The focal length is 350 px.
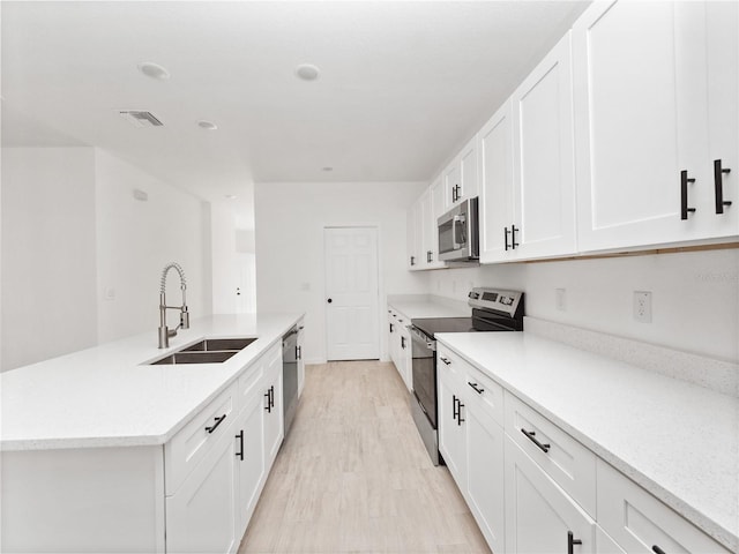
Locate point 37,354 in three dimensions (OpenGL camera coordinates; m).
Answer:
(-3.57, -0.84, -3.72)

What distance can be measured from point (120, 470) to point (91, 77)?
8.88 feet

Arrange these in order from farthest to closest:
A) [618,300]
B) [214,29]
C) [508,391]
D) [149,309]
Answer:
[149,309] > [214,29] > [618,300] > [508,391]

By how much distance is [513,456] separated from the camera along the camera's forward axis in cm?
118

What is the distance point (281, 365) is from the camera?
7.70 ft

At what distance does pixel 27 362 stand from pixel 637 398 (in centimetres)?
530

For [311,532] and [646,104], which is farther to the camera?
[311,532]

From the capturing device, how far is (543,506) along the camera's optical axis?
39.4 inches

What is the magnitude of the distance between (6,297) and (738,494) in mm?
5425

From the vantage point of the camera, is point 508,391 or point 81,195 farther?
point 81,195

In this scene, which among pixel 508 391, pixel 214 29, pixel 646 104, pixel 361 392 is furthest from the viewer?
pixel 361 392

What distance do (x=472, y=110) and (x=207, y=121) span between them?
2.31 m

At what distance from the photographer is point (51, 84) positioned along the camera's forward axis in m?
2.47

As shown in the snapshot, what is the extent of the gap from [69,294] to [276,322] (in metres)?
2.58

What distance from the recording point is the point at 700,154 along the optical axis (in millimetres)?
784

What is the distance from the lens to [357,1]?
174cm

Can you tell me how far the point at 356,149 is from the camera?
12.4 ft

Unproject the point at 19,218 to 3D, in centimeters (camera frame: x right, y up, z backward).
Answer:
(-370, 62, -364)

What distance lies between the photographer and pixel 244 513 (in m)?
1.50

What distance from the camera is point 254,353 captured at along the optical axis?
171cm

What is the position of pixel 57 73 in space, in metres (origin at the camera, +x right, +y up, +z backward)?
(-2.11, 1.37, -2.33)

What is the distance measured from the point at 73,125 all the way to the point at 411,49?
3.10 meters

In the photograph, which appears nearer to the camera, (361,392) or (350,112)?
(350,112)
